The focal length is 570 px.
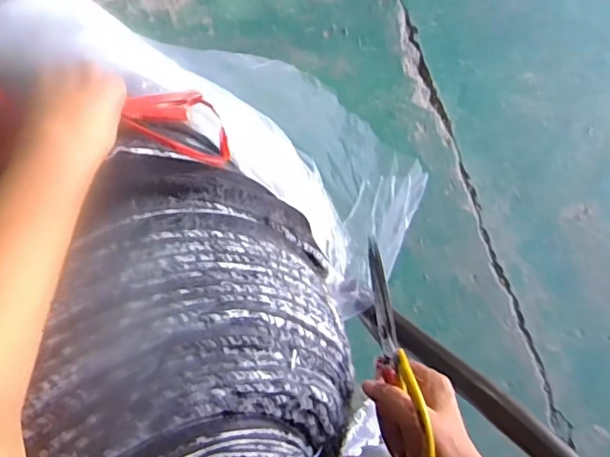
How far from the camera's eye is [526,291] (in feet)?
5.402

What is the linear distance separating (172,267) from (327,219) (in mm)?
389

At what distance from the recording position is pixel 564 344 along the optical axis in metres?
1.582

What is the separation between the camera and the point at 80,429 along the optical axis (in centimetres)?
34.9

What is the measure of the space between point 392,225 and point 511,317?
1.079 metres

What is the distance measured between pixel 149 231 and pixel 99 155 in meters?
0.087

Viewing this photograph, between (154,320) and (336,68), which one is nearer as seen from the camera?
(154,320)

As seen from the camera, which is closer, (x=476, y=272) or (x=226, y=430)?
(x=226, y=430)

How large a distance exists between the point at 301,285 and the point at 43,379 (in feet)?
0.692

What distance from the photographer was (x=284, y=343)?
0.434 meters

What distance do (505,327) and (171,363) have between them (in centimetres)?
140.0

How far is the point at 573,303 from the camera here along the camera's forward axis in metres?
1.628

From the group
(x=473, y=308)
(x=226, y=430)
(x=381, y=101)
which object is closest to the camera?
(x=226, y=430)

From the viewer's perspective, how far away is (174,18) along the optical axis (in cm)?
197.0

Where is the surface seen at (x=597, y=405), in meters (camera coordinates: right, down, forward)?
(0.789, 0.481, 1.522)

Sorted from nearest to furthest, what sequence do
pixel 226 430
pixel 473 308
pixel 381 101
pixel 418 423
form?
pixel 226 430 < pixel 418 423 < pixel 473 308 < pixel 381 101

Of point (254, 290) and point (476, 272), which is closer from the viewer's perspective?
point (254, 290)

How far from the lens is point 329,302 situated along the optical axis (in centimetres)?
51.3

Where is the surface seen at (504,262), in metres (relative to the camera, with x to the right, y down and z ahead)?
(0.589, 0.103, 1.681)

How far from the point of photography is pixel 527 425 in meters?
0.528

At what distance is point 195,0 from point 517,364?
1.575m

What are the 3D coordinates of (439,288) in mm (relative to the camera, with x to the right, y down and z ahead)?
(385, 173, 1623)

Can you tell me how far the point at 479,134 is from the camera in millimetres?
1864
